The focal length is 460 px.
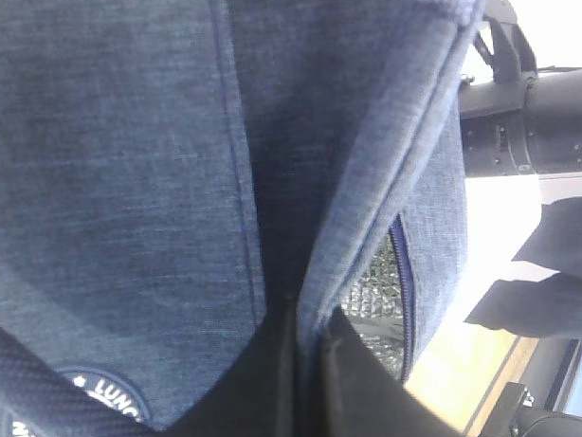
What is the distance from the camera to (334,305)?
0.346ft

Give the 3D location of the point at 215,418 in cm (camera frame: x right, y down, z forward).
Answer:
(-1.1, 2.9, 6.8)

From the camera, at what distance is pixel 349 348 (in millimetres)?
90

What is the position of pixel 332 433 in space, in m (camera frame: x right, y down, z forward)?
(0.006, 0.030, 0.066)

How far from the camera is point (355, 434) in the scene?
6.4 centimetres

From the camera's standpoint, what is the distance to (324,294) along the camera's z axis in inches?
4.16

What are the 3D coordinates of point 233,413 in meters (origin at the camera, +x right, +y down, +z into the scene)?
(-0.008, 0.028, 0.069)

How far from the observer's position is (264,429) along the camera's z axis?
0.214 ft

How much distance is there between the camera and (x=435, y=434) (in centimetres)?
6.4

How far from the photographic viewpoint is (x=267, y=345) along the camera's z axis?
91 mm

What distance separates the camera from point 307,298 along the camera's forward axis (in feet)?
0.351

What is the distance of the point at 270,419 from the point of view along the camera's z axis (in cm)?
6.8
